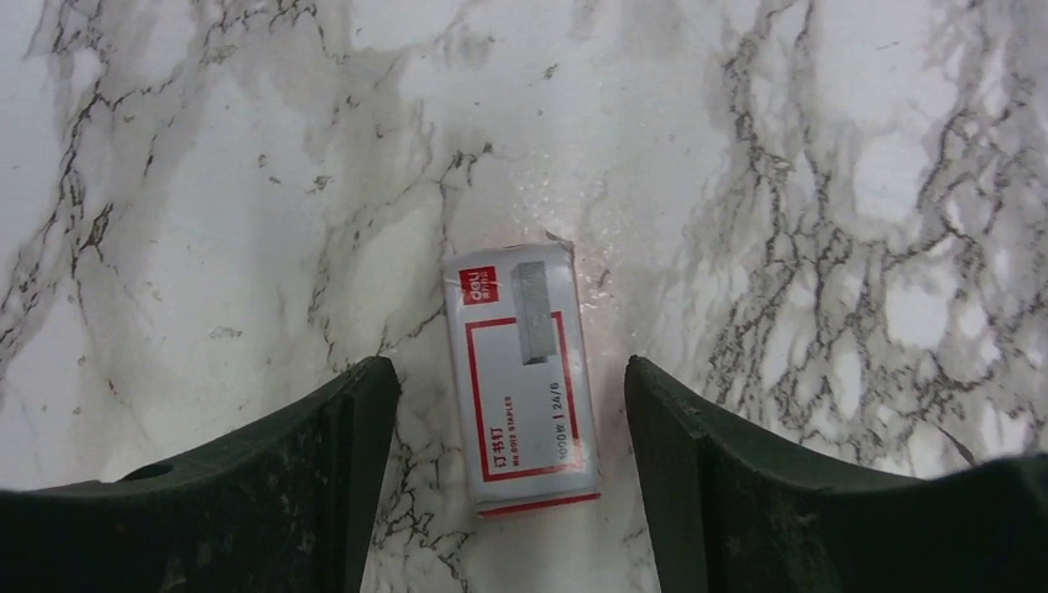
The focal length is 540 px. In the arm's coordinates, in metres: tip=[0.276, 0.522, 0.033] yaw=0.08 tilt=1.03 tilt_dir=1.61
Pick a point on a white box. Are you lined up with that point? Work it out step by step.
White box: at (518, 355)
Where the gripper would land if it went straight down: (508, 367)
Gap right in the image ≈ 0.002 m
Gap up in the image ≈ 0.004 m
Image right, in the arm's axes = (cos(yaw), sin(yaw)) = (cos(0.08), sin(0.08)) = (0.997, 0.080)
Image up, in the arm's axes = (-sin(yaw), cos(yaw)) = (-0.080, 0.997)
Move = gap right × image right + gap up × image up = 0.002 × (0.997, 0.080) + 0.004 × (-0.080, 0.997) = (0.002, 0.004) m
Goal = tip + move = (0.276, 0.522) + (0.002, 0.004) = (0.278, 0.526) m
Length of the move = √(0.002² + 0.004²) = 0.004 m
Lined up (within 0.02 m)? 0.004 < 0.02, so yes
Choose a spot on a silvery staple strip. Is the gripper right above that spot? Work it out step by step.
Silvery staple strip: at (529, 272)
Where the gripper would land if it went straight down: (508, 367)
Gap right in the image ≈ 0.005 m
Gap up in the image ≈ 0.027 m
Image right, in the arm's axes = (cos(yaw), sin(yaw)) = (cos(0.08), sin(0.08)) = (0.997, 0.080)
Image up, in the arm's axes = (-sin(yaw), cos(yaw)) = (-0.080, 0.997)
Move = gap right × image right + gap up × image up = 0.005 × (0.997, 0.080) + 0.027 × (-0.080, 0.997) = (0.003, 0.027) m
Goal = tip + move = (0.276, 0.522) + (0.003, 0.027) = (0.279, 0.549) m
Length of the move = √(0.003² + 0.027²) = 0.027 m
Lined up (within 0.02 m)? 0.027 ≥ 0.02, so no
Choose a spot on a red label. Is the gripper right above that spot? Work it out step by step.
Red label: at (478, 278)
Where the gripper would land if it went straight down: (508, 367)
Gap right in the image ≈ -0.009 m
Gap up in the image ≈ 0.025 m
Image right, in the arm's axes = (cos(yaw), sin(yaw)) = (cos(0.08), sin(0.08)) = (0.997, 0.080)
Image up, in the arm's axes = (-sin(yaw), cos(yaw)) = (-0.080, 0.997)
Move = gap right × image right + gap up × image up = -0.009 × (0.997, 0.080) + 0.025 × (-0.080, 0.997) = (-0.011, 0.024) m
Goal = tip + move = (0.276, 0.522) + (-0.011, 0.024) = (0.265, 0.546) m
Length of the move = √((-0.011)² + 0.024²) = 0.026 m
Lined up (within 0.02 m)? 0.026 ≥ 0.02, so no
